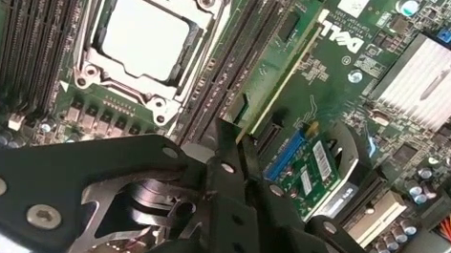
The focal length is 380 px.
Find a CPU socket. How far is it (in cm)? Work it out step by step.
Position in the image: (141, 31)
Opposite edges: (83, 15), (210, 54)
Span in pixels = sqrt((210 - 83)^2 + (54 - 15)^2) = 133 px
Physical span ≈ 7.6 cm
Depth = focal length * physical span / span in pixels = 380 * 7.6 / 133 = 21.7 cm
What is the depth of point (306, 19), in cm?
20.5
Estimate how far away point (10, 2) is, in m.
0.22
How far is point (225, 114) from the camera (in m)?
0.24
